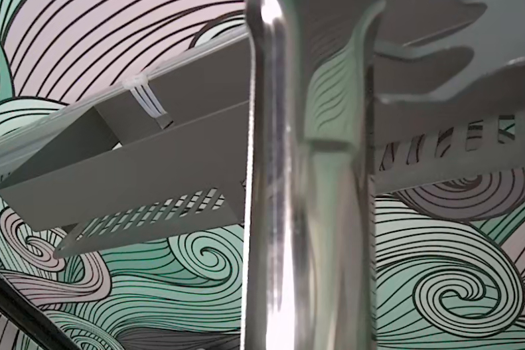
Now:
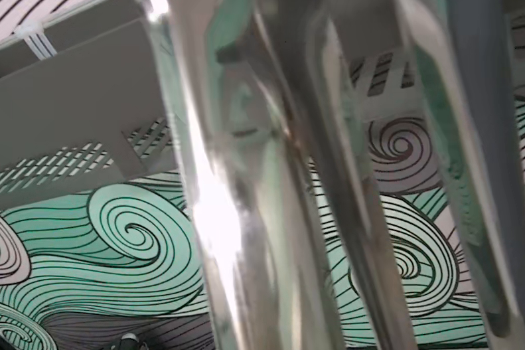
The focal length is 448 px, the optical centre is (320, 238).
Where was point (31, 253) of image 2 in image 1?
[113, 273]
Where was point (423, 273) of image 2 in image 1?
[489, 295]
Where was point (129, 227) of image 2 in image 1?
[204, 250]
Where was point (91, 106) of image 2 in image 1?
[216, 163]
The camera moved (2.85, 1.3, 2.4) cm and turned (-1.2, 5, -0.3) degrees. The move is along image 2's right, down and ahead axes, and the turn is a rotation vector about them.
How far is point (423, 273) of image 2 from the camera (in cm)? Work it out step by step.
Same point in image 1: (489, 295)
Lens distortion: small
Without the rotation = (489, 295) rotated by (1.2, -5, 0.3) degrees = (445, 285)
Parallax in x = 445 - 423 = 22 px
Pixels from centre = 445 - 320 = 125 px
Depth = (focal length * move right - pixels from centre * move ahead) / parallax = (448 * 2.85 - 125 * 2.4) / 22 = (1276.8 - 300) / 22 = 976.8 / 22 = 44.4 cm
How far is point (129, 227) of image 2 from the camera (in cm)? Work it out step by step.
Same point in image 1: (204, 250)
Lens distortion: small
Without the rotation = (204, 250) rotated by (1.2, -5, 0.3) degrees = (161, 240)
Parallax in x = 161 - 129 = 32 px
Pixels from centre = 161 - 320 = -159 px
Depth = (focal length * move right - pixels from centre * move ahead) / parallax = (448 * 2.85 - (-159) * 2.4) / 32 = (1276.8 - (-381.6)) / 32 = 1658.4 / 32 = 51.8 cm
